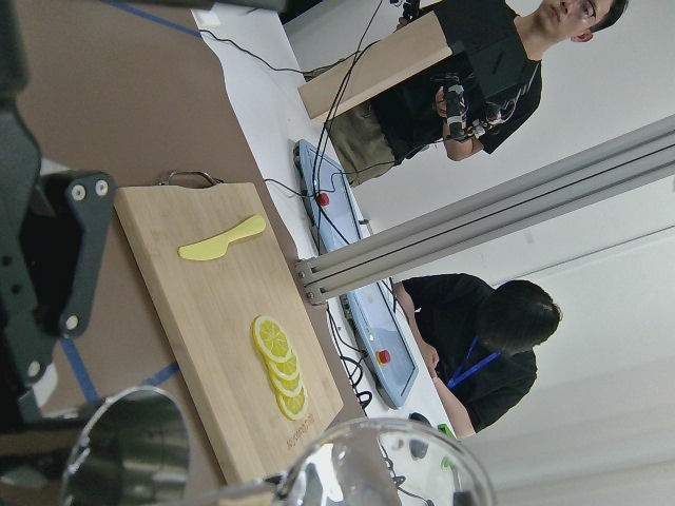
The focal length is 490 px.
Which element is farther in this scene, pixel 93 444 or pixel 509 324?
pixel 509 324

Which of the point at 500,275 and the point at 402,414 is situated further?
the point at 500,275

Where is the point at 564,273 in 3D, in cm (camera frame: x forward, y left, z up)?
(240.9, -111.6, -11.0)

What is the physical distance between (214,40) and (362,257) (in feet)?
1.99

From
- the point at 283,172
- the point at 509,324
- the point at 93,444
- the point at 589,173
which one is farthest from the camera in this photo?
the point at 509,324

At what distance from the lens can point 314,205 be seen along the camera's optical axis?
3.468 ft

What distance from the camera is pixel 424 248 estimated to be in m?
0.64

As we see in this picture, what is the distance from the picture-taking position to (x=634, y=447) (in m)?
2.29

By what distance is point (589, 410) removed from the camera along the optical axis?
2507 millimetres

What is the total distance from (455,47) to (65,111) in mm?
998

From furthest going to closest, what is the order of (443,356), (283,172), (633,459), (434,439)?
(633,459), (443,356), (283,172), (434,439)

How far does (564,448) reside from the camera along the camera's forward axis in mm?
2444

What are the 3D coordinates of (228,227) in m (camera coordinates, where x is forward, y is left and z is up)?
(0.566, 0.128, 0.028)

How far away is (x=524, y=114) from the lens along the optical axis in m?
1.59

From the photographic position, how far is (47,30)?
1.495 feet

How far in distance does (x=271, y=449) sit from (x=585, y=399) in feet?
8.11

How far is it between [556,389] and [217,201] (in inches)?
97.46

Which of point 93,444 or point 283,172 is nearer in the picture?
point 93,444

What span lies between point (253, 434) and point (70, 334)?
0.35 meters

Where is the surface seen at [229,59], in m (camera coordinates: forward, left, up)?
(1.009, 0.226, 0.397)

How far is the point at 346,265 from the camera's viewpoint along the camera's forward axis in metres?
0.67

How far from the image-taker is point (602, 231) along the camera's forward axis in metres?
2.32

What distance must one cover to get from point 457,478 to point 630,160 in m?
0.47
